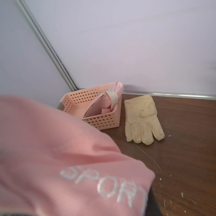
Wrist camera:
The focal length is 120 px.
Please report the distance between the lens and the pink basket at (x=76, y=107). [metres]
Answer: Approximately 0.702 m
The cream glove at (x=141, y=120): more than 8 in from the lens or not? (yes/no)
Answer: Yes
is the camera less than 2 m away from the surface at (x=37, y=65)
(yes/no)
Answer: Yes
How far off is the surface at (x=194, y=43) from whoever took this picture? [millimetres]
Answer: Approximately 350 mm
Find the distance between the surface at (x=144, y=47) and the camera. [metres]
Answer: Approximately 0.459 m
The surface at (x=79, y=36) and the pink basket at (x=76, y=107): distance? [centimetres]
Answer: Approximately 33.0 cm
